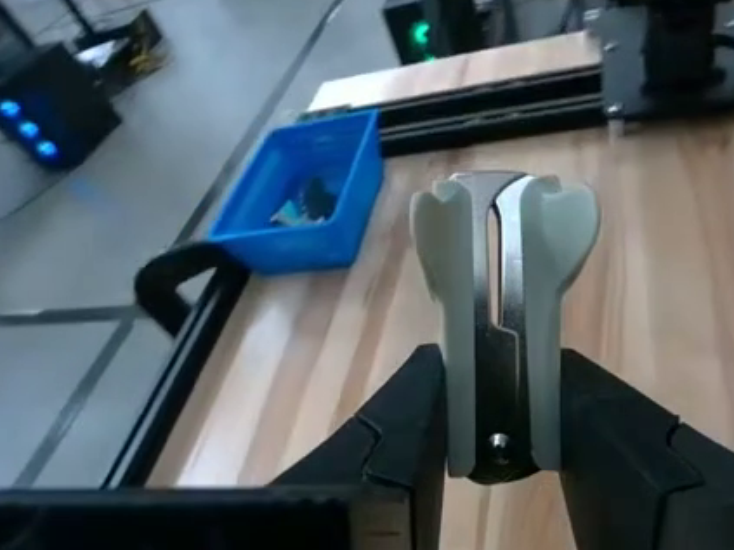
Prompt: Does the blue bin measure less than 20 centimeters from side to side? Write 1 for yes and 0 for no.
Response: 1

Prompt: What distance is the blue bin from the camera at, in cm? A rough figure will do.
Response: 55

